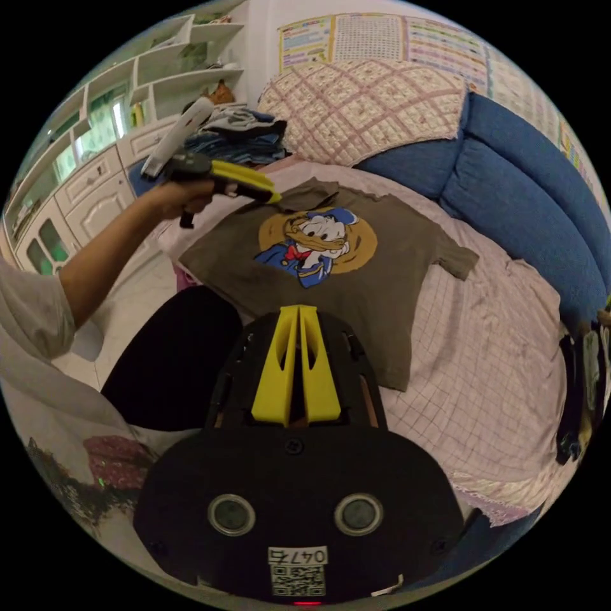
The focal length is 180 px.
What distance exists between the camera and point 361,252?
281 mm

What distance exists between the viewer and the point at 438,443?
0.466ft

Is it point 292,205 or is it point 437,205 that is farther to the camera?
point 437,205

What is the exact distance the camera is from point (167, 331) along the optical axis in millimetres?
205

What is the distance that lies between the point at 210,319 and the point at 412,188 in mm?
694

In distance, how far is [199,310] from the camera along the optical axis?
0.228m

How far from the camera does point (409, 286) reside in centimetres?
24.7

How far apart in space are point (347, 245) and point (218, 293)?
0.735 ft

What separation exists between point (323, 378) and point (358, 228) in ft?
1.059

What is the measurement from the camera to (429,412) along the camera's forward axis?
0.520ft

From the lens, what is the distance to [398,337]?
0.664ft

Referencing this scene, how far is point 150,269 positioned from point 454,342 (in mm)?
1589

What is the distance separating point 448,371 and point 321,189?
0.491 m

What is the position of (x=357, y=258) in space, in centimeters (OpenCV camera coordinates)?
(7.8, -8.3, 27.4)

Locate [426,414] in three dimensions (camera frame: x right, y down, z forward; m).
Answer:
(0.136, 0.120, 0.158)

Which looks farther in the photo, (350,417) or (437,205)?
(437,205)

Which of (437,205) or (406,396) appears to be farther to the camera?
(437,205)

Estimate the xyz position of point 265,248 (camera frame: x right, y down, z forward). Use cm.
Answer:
(-7.1, -10.2, 28.3)

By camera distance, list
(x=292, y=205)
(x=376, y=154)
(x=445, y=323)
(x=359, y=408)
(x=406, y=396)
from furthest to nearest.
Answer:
(x=376, y=154), (x=292, y=205), (x=445, y=323), (x=406, y=396), (x=359, y=408)

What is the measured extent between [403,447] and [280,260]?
10.40 inches

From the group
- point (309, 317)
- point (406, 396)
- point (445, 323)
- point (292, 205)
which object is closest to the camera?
point (309, 317)

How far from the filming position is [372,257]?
27.6 cm

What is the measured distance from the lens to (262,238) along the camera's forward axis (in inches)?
11.76
